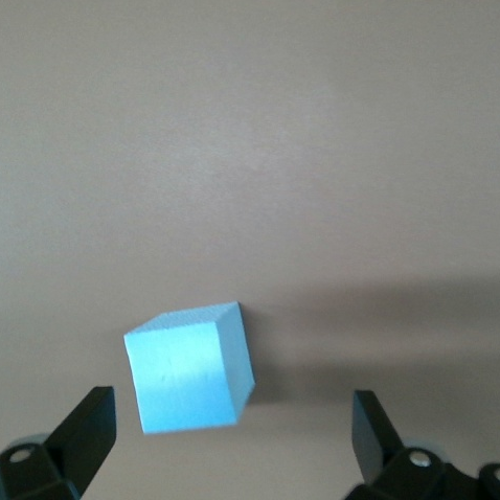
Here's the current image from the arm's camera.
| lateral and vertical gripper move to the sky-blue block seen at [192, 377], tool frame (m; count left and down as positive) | [0.03, 0.02] |
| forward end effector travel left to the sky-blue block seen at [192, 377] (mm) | 65 |
